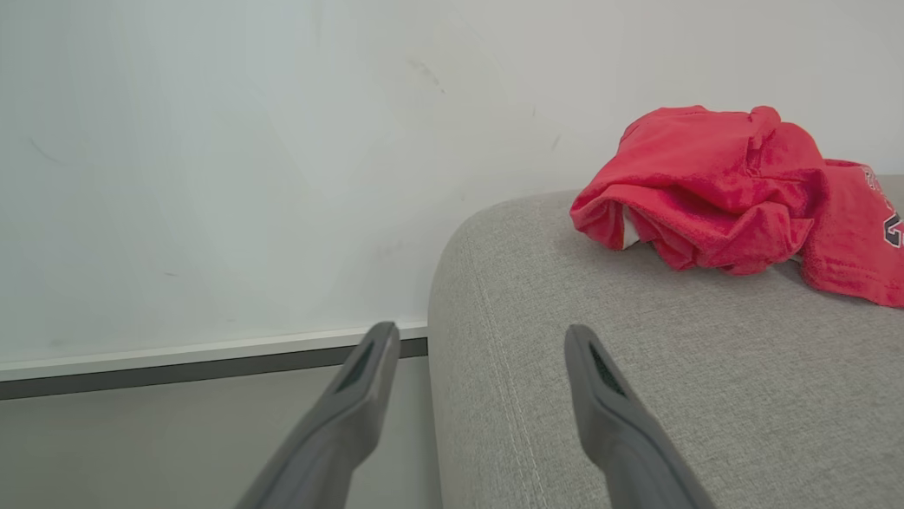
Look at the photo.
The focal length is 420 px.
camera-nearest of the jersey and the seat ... seat
